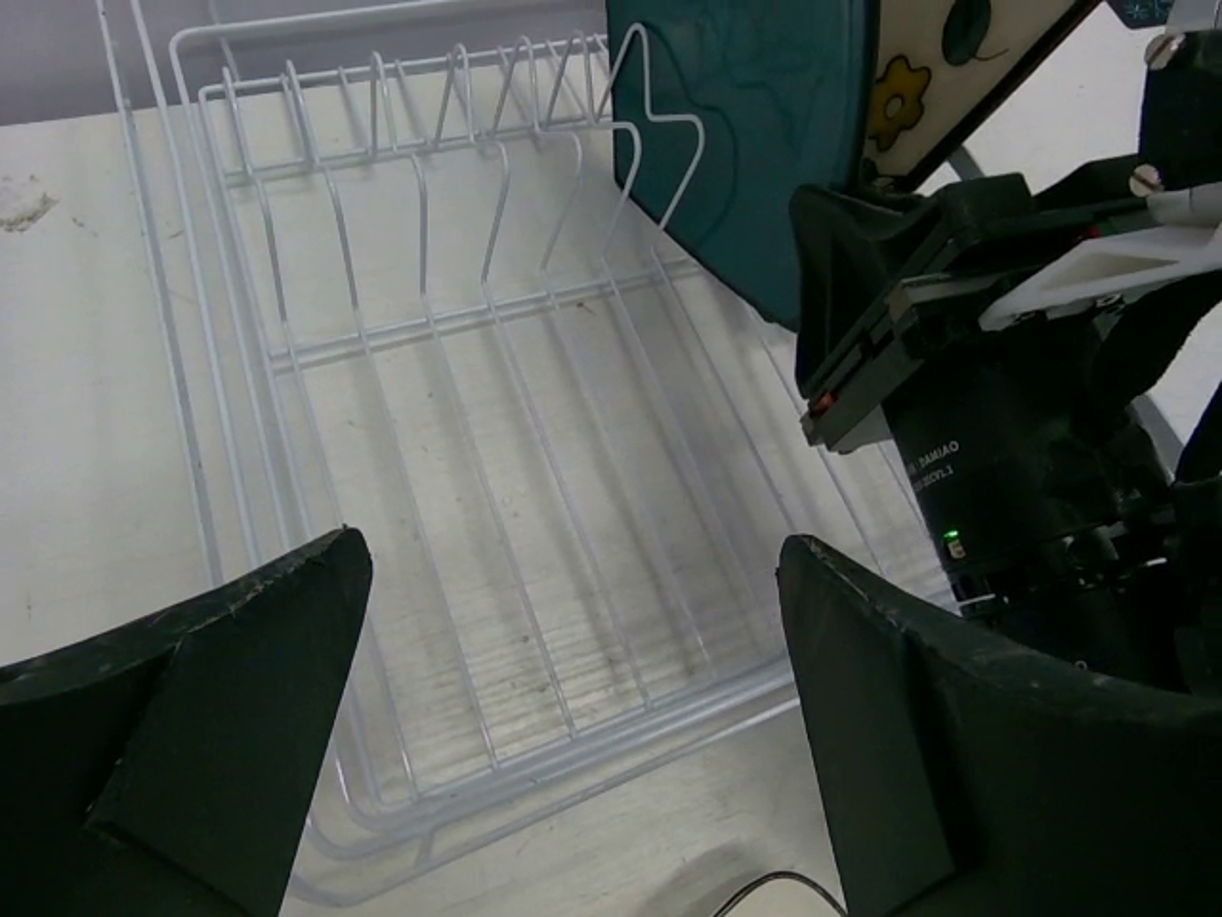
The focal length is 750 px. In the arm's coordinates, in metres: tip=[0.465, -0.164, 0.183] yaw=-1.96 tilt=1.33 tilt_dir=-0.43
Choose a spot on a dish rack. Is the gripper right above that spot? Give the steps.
Dish rack: pixel (440, 344)
Where the gripper would land: (511, 684)
Gap right in the image ≈ -0.042 m
Gap up in the image ≈ 0.150 m
Image right, in the arm's axes = (cos(yaw), sin(yaw)) = (cos(-1.96), sin(-1.96)) = (-0.379, -0.925)
Image up, in the arm's axes = (-sin(yaw), cos(yaw)) = (0.925, -0.379)
Move = gap right · image right + gap up · image up = -0.042 · (-0.379, -0.925) + 0.150 · (0.925, -0.379) = (0.155, -0.018) m
Goal = tip + move = (0.465, -0.164) + (0.155, -0.018) = (0.620, -0.182) m
Length of the move = √(0.155² + (-0.018)²) = 0.156 m
Lined up (within 0.02 m)? 0.156 ≥ 0.02, so no
